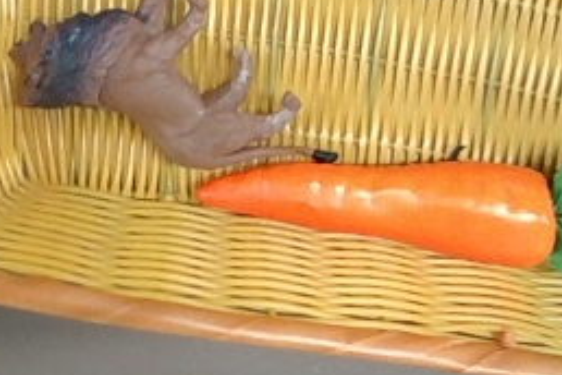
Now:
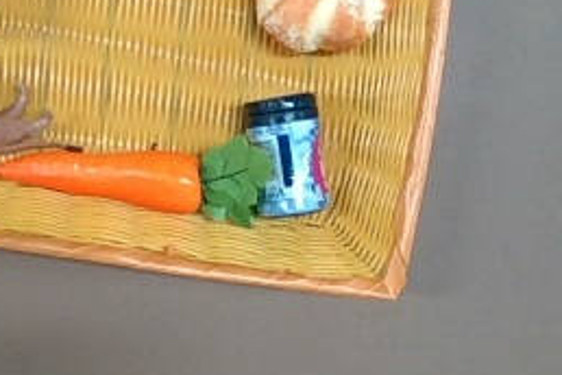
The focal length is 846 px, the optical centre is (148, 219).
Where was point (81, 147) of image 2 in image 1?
[336, 151]
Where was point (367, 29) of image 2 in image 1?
out of view
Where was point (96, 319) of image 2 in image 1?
out of view
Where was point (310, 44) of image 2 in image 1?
out of view
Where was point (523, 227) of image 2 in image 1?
out of view
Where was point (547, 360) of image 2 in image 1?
out of view
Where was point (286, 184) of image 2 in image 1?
out of view
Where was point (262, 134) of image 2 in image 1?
out of view
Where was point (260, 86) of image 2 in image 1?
out of view
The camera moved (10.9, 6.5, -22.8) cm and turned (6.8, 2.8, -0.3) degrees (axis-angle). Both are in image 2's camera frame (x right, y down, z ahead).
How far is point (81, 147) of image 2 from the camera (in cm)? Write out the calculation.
Same point in image 1: (336, 151)
Lens distortion: small
Corrected for the turn = (336, 151) rotated by (-6.8, -2.8, 0.3) degrees = (293, 253)
Parallax in x = 293 − 81 = 212 px
Pixels from centre = 293 − 148 = 145 px
Depth = (focal length × move right − pixels from centre × move ahead) / parallax = (846 × 10.9 − 145 × (-22.8)) / 212 = (9221.4 − (-3306)) / 212 = 12527.4 / 212 = 59.1 cm
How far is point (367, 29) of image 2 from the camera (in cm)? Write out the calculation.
Same point in image 1: out of view, so can't triangulate
Depth ≈ 54.6 cm
